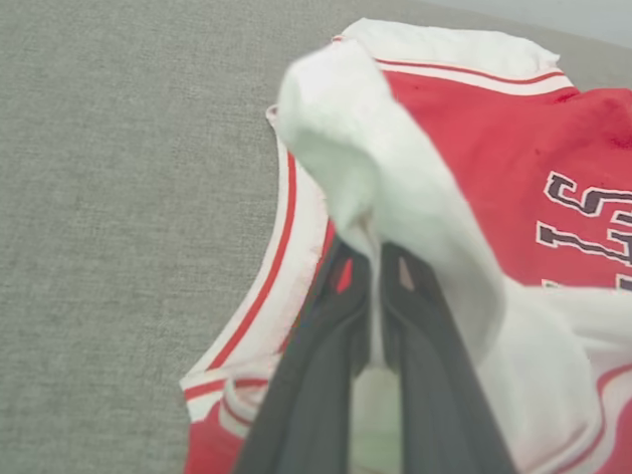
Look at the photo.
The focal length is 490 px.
Which is nearer in depth, the surface at (274, 228) or the surface at (548, 82)?

the surface at (274, 228)

Say the depth of the surface at (258, 66).

29.6 cm

In this image, which is closer: the surface at (160, 174) or the surface at (57, 284)?

the surface at (57, 284)

checking depth order, the surface at (72, 298) or the surface at (101, 101) nearer the camera?

the surface at (72, 298)

What's the length of the vector from the surface at (160, 174) to the surface at (258, 66)?

10.1 cm

